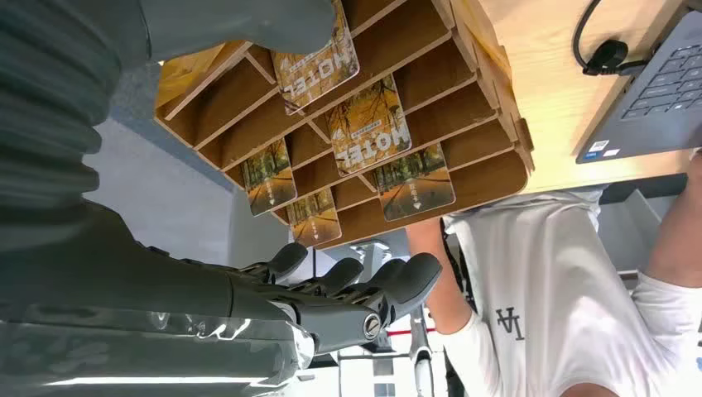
Query: I'd like the distance from the camera to the spot at (430, 197). (Unit: m) Round it. Reply in plain English.
Result: The depth at the spot at (430, 197) is 0.25 metres.
Query: How far does the spot at (432, 198) lie from the point of view of this shot in m? Round it. Reply in plain English.
Result: The distance from the camera to the spot at (432, 198) is 0.25 metres.
